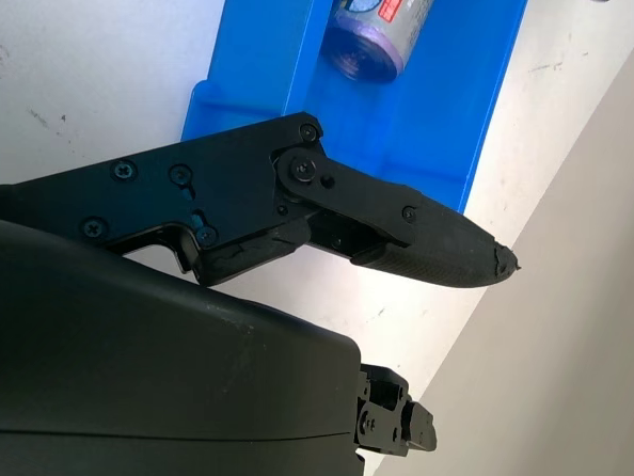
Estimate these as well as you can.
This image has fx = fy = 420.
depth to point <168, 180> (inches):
3
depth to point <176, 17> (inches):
7
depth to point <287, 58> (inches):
6
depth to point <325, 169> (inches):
3
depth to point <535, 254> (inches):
23
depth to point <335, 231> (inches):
4
